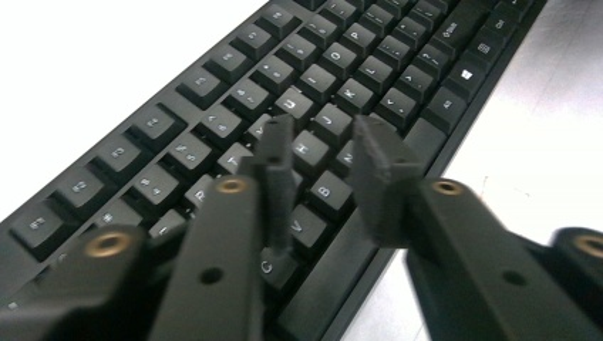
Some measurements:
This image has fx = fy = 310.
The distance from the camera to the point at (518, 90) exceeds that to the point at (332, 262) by 6.3cm.
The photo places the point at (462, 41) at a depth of 17.0cm.
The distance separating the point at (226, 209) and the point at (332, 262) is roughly 6.2cm.
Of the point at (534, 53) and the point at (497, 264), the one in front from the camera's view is the point at (497, 264).
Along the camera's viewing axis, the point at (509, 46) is 17.5cm out.
